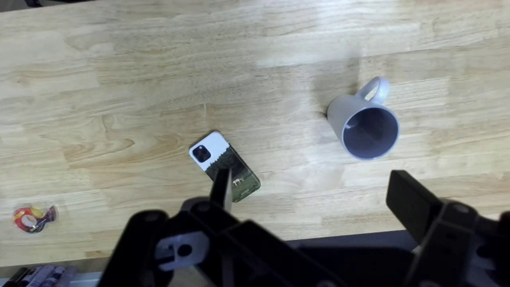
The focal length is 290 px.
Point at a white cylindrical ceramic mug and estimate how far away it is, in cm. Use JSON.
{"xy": [365, 125], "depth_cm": 52.7}
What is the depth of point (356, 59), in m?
0.510
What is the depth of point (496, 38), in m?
0.497
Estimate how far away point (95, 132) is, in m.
0.560
